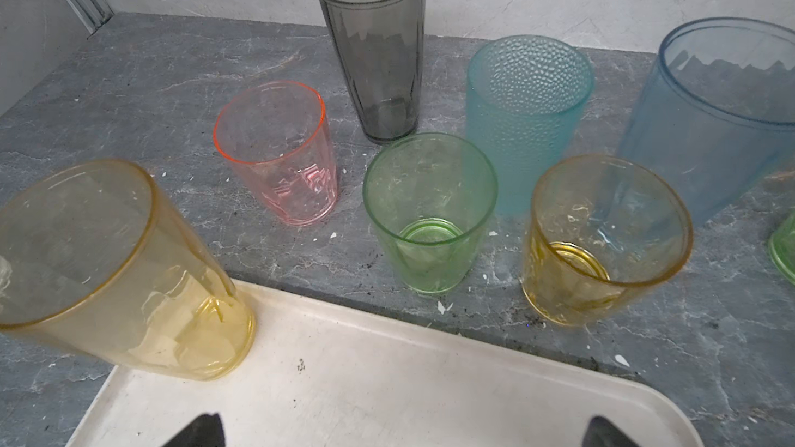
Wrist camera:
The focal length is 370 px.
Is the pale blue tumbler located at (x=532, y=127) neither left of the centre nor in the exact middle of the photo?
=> Yes.
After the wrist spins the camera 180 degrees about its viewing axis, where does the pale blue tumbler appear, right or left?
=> Left.
